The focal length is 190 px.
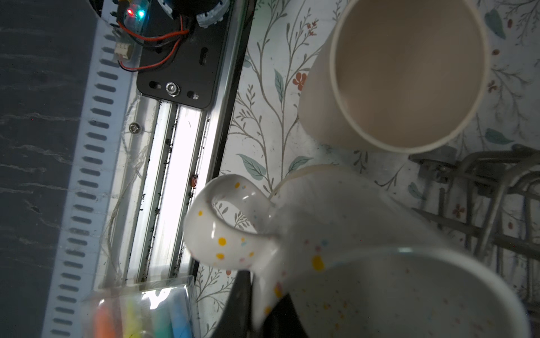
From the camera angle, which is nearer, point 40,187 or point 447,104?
point 447,104

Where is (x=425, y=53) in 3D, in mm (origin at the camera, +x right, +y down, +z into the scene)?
(97, -60, 110)

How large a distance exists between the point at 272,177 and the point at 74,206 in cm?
19.3

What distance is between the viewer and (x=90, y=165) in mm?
181

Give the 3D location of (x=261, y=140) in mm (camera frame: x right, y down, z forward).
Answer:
(1, -22, 190)

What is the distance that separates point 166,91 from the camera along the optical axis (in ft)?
0.57

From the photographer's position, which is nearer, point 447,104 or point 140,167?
point 447,104

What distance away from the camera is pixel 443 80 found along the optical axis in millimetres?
105

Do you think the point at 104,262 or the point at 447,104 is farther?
the point at 104,262

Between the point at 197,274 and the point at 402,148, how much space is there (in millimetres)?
202

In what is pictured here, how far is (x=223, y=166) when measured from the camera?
0.19m

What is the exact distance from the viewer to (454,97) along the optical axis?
0.10m

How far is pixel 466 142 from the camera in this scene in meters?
0.20

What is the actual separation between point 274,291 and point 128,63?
0.21 meters

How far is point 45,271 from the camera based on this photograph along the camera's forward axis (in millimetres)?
183

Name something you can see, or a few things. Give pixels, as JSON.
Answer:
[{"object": "mug", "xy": [336, 210]}]

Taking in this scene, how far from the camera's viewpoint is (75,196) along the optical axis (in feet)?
0.60

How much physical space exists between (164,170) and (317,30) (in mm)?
201
